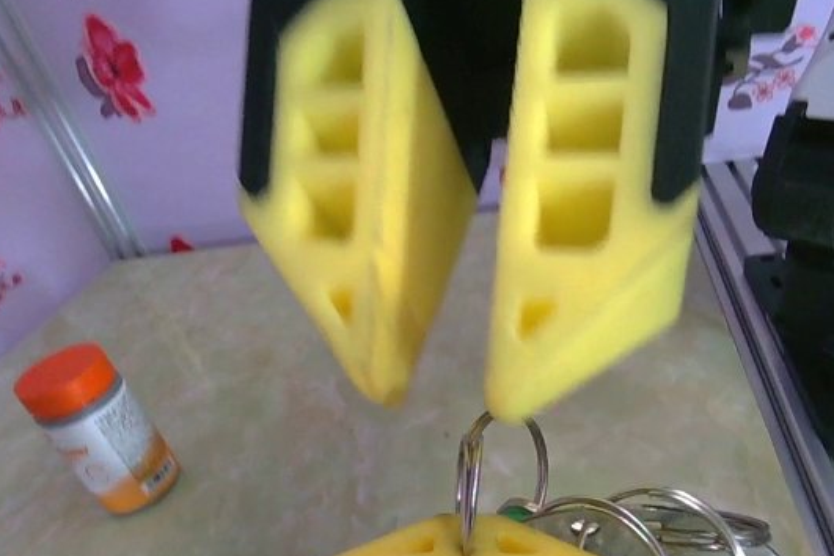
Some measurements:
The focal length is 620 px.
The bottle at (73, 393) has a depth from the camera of 35.9 cm.
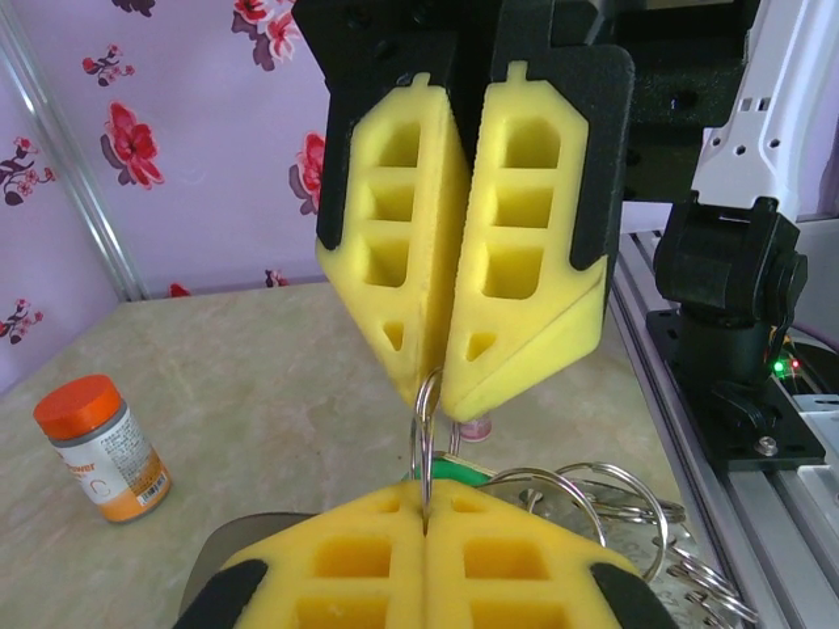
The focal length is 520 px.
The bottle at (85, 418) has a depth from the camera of 35.4 cm.
